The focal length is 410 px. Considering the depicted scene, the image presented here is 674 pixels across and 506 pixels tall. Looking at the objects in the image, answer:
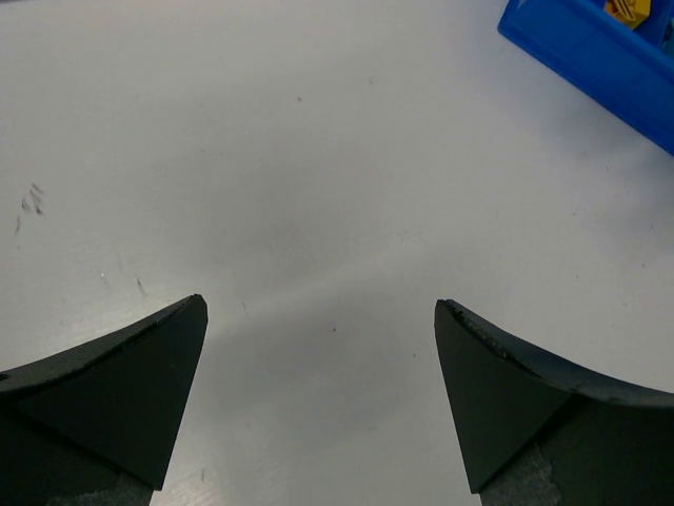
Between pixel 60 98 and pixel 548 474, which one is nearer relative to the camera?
pixel 548 474

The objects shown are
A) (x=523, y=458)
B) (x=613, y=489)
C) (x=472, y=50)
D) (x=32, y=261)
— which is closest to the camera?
(x=613, y=489)

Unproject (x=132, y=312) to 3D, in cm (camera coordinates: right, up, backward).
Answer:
(-16.3, -4.5, -32.8)

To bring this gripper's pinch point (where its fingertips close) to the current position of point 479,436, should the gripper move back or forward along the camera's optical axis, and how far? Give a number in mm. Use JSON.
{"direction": "back", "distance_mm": 45}

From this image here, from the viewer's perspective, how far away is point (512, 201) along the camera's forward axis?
1.478 feet

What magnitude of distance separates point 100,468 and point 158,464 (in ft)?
0.096

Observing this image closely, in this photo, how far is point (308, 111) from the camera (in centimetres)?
40.2

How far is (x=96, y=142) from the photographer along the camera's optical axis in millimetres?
343

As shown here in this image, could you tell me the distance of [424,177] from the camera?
0.425 metres

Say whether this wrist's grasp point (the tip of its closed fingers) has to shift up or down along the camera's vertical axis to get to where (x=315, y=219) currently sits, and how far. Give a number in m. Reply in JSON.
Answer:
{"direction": "up", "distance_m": 0.051}

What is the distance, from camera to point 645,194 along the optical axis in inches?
20.04

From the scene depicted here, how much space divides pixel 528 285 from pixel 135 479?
42.2 centimetres

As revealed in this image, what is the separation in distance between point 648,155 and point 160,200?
0.583 metres

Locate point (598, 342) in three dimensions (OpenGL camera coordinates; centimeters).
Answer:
(28.9, -9.5, -44.9)

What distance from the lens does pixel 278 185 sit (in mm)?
380

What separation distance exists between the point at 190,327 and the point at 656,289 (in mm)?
557

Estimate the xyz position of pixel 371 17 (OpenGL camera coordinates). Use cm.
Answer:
(3.9, 25.8, -44.3)

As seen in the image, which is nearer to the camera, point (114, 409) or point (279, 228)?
point (114, 409)

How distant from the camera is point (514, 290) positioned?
431 mm

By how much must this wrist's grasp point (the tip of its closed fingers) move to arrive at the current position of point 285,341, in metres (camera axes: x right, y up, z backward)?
(-0.037, -0.056, -0.208)

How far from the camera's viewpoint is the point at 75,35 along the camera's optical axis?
0.354 m

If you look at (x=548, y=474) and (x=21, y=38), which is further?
(x=21, y=38)

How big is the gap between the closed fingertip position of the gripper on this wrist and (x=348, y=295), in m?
0.232

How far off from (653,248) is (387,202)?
35.1cm

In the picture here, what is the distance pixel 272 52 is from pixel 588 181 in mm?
389

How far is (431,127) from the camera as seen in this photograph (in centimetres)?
43.8

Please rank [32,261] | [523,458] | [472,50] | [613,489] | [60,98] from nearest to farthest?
[613,489]
[523,458]
[32,261]
[60,98]
[472,50]
